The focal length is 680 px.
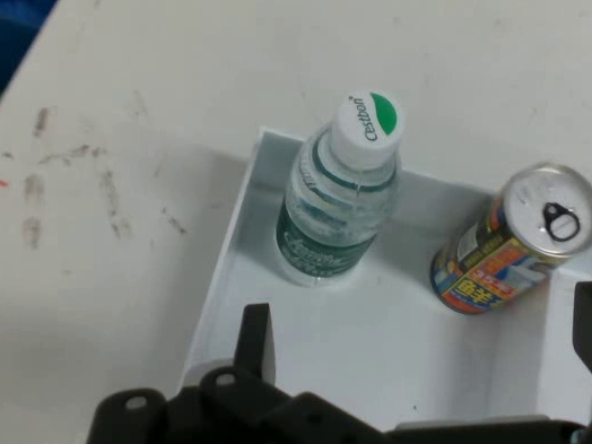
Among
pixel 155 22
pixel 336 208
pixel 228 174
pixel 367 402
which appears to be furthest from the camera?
pixel 155 22

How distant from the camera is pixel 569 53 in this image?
0.57m

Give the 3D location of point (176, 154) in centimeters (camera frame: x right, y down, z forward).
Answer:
(-8.5, -4.8, 49.0)

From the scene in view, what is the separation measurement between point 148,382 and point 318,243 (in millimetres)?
147

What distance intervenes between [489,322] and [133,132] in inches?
11.15

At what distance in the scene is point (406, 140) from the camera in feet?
1.70

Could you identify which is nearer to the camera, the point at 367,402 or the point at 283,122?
the point at 367,402

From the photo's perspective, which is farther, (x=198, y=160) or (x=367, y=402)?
(x=198, y=160)

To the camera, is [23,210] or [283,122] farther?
[283,122]

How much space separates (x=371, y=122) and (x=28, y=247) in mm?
265

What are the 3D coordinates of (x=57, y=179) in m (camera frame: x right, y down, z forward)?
(-0.163, -0.029, 0.473)

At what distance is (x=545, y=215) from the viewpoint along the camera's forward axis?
356 mm

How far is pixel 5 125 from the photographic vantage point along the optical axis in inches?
19.03

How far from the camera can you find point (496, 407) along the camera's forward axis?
1.424 feet

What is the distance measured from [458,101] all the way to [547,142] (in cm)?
7.6

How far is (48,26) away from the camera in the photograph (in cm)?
51.7

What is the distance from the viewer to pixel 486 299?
435mm

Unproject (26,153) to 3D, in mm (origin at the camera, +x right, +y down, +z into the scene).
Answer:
(-185, -47, 478)

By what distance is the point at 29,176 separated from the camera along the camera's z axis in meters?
0.47

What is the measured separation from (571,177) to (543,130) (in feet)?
0.61

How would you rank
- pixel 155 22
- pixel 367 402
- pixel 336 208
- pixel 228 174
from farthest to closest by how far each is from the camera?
1. pixel 155 22
2. pixel 228 174
3. pixel 367 402
4. pixel 336 208

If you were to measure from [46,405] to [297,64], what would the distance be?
0.982 feet

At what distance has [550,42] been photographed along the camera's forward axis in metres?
0.57
